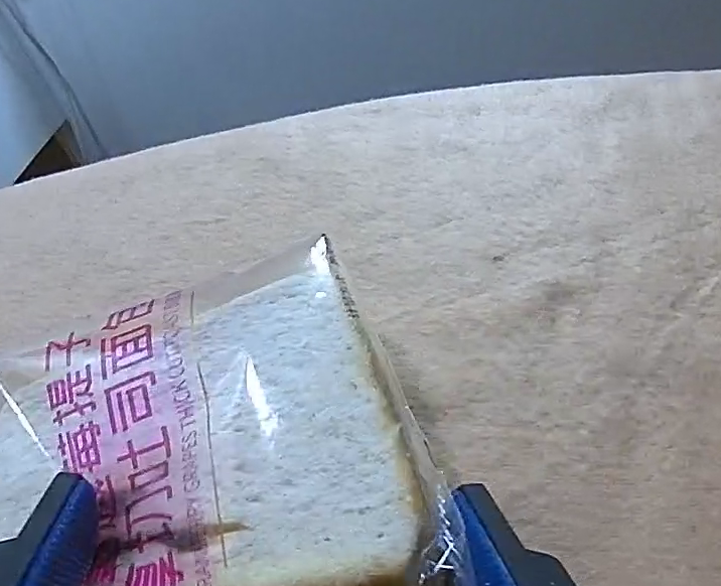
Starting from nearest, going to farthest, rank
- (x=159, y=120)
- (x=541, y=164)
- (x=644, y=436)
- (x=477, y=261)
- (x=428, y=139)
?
(x=644, y=436) < (x=477, y=261) < (x=541, y=164) < (x=428, y=139) < (x=159, y=120)

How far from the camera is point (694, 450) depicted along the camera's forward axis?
12.3 centimetres

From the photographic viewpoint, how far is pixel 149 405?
12.4 cm

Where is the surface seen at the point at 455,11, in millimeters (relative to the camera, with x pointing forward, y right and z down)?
(613, 110, -299)

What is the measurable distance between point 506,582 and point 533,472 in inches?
1.84

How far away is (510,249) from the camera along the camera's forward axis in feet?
0.60

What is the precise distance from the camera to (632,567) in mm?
109

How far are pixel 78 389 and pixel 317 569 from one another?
0.07 meters

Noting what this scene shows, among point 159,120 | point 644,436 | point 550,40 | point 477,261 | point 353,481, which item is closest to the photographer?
point 353,481

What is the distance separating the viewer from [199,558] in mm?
101

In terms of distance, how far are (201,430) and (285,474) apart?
0.02m

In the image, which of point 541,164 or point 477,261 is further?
point 541,164

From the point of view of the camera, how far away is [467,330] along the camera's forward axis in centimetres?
16.5

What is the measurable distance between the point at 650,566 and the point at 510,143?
0.15m

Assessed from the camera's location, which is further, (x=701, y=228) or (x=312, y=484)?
(x=701, y=228)

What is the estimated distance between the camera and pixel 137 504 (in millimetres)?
110

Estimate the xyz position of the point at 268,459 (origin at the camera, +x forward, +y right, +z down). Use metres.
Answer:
(0.113, -0.017, 0.031)

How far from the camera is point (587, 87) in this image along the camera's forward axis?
235 mm

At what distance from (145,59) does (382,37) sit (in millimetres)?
293

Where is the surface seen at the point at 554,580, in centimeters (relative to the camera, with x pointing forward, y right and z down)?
(8.6, 3.2, 4.4)

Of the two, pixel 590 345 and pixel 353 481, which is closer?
pixel 353 481

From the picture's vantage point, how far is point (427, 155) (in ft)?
0.74

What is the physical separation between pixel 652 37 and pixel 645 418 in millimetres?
608
